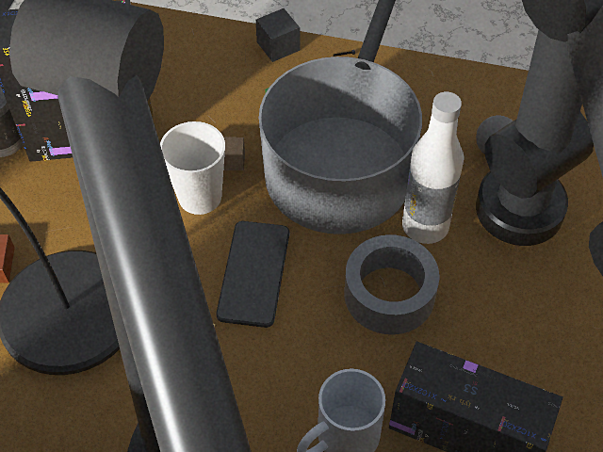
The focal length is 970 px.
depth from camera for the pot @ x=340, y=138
130.3 cm
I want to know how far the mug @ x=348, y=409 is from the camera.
108.2 cm
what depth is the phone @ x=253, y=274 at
117.8 cm
